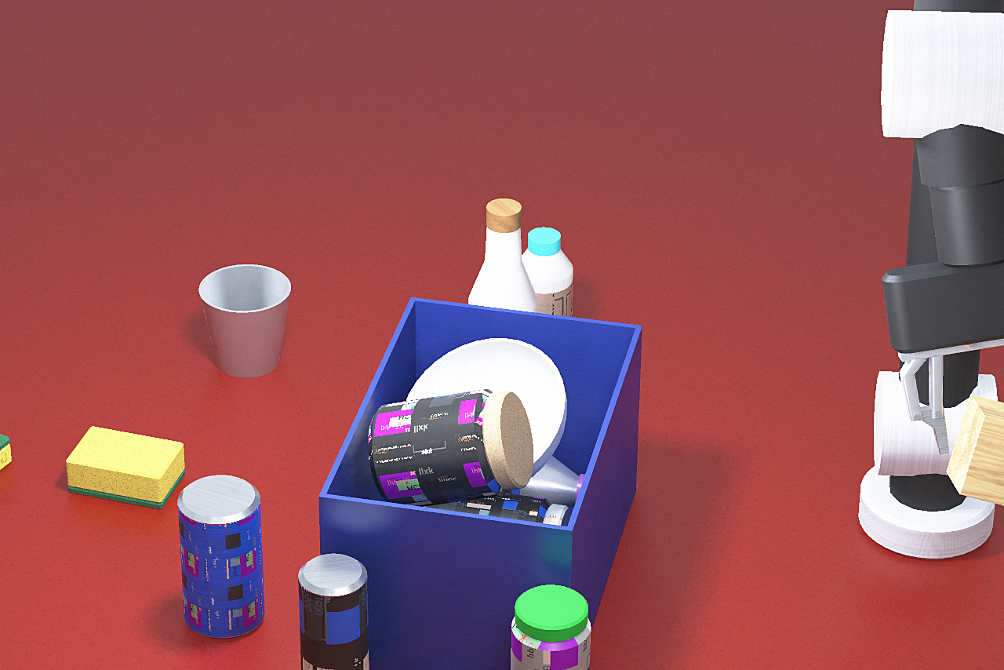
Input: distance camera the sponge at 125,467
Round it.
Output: Around 2.7 meters.
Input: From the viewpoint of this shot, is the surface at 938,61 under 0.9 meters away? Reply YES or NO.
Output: NO.
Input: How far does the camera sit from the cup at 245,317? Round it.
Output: Around 2.9 meters.
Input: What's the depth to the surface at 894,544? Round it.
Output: Around 2.7 meters.
